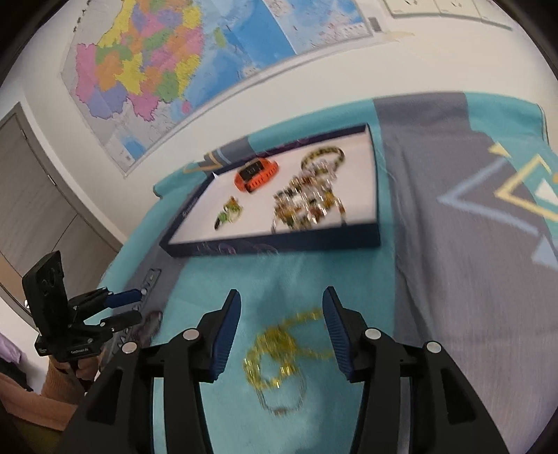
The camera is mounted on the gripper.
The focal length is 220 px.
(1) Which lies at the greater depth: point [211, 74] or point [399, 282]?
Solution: point [211, 74]
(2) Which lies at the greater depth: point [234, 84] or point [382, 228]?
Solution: point [234, 84]
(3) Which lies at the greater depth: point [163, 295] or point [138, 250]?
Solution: point [138, 250]
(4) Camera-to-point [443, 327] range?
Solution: 3.7 in
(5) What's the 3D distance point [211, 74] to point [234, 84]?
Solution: 2.2 in
